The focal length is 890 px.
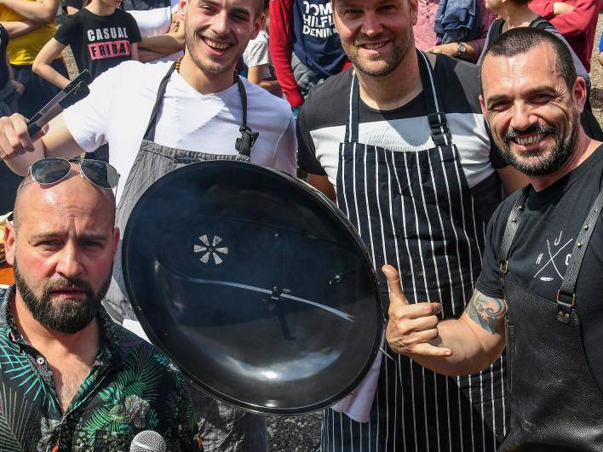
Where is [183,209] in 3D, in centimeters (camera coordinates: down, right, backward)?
(-4, -33, -249)

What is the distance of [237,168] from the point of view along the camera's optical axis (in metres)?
2.35

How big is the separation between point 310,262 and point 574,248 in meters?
0.73

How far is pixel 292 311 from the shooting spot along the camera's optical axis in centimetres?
257

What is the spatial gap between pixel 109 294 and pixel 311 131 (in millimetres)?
894

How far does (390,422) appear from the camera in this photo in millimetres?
3023

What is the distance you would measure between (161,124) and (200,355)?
0.88m

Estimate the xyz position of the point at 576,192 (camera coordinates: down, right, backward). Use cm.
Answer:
(-8, 68, -218)

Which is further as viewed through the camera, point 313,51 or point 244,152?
point 313,51

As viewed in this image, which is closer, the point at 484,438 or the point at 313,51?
the point at 484,438

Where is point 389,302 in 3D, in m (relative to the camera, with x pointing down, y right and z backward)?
(0.23, 0.27, -2.66)

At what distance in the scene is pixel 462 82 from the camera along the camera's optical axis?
2867mm

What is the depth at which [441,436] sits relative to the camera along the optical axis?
296 cm

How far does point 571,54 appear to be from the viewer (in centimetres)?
226

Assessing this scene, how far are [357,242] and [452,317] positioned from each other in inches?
31.6

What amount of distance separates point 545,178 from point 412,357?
0.67m

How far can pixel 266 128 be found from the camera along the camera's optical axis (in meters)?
3.15

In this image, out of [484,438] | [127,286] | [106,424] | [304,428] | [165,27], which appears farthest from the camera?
[165,27]

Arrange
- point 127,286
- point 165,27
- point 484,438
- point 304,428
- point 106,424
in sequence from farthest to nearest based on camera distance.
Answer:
point 165,27
point 304,428
point 484,438
point 127,286
point 106,424

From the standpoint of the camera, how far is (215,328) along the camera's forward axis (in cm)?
262

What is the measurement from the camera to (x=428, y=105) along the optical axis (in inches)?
112

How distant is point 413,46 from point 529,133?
0.77m
